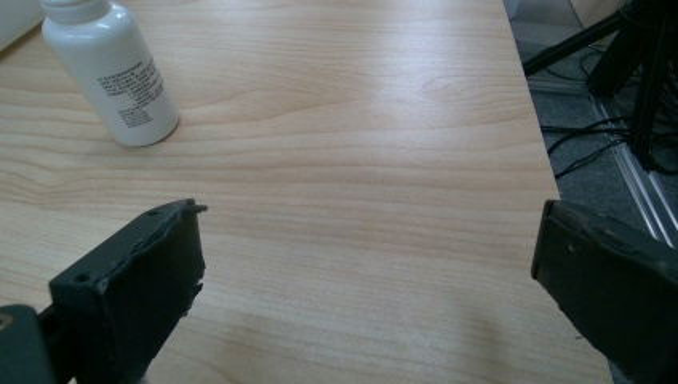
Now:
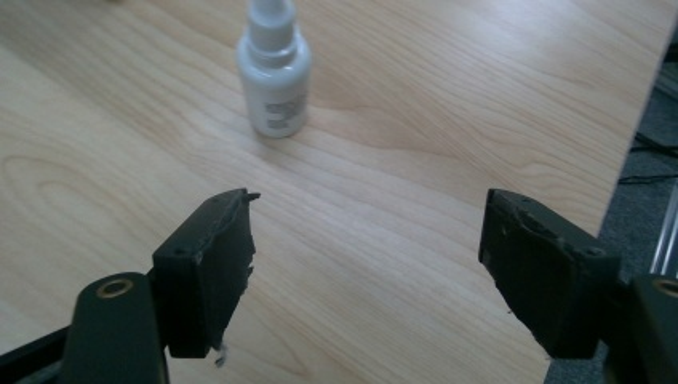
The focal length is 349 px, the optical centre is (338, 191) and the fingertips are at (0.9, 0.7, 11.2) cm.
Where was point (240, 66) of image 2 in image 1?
[47, 38]
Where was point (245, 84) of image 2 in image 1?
[63, 59]
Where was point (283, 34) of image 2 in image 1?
out of view
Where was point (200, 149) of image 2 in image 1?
[55, 185]
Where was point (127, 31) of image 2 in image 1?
out of view
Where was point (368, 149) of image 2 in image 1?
[258, 122]
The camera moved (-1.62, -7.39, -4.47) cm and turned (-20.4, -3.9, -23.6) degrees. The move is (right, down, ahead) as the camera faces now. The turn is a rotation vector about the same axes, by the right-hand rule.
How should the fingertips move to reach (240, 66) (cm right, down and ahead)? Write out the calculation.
In image 1: (47, 38)
Lens distortion: small
Corrected for the turn = (47, 38) rotated by (20.4, 3.9, 23.6) degrees = (131, -275)
Shift in y = -275 − 66 = -341 px
Pixels from centre = -275 − 191 = -466 px
Depth = (focal length × move down − pixels from centre × move ahead) ÷ shift = (349 × (-7.39) − (-466) × (-4.47)) ÷ (-341) = (-2579.11 − 2083.02) ÷ (-341) = -4662.13 ÷ (-341) = 13.7 cm
Right of the camera = (x − centre x) × depth ÷ focal length = (240 − 338) × 13.7 ÷ 349 = -3.8 cm
Down from the camera = (y − centre y) × depth ÷ focal length = (66 − 191) × 13.7 ÷ 349 = -4.9 cm
From the fingertips = (right, down, depth) − fingertips = (-3.8, -4.9, 13.7) − (0.9, 0.7, 11.2) = (-4.7, -5.6, 2.5) cm
Would the fingertips close on that exact spot? no
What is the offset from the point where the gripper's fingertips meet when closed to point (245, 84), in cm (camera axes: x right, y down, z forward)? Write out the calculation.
In image 1: (63, 59)
Lens distortion: small
Corrected for the turn = (63, 59) rotated by (20.4, 3.9, 23.6) degrees = (145, -232)
Shift in y = -232 − 84 = -316 px
Pixels from centre = -232 − 191 = -423 px
Depth = (focal length × move down − pixels from centre × move ahead) ÷ shift = (349 × (-7.39) − (-423) × (-4.47)) ÷ (-316) = (-2579.11 − 1890.81) ÷ (-316) = -4469.92 ÷ (-316) = 14.1 cm
Right of the camera = (x − centre x) × depth ÷ focal length = (245 − 338) × 14.1 ÷ 349 = -3.8 cm
Down from the camera = (y − centre y) × depth ÷ focal length = (84 − 191) × 14.1 ÷ 349 = -4.3 cm
From the fingertips = (right, down, depth) − fingertips = (-3.8, -4.3, 14.1) − (0.9, 0.7, 11.2) = (-4.7, -5.0, 2.9) cm
Would the fingertips close on that exact spot? no
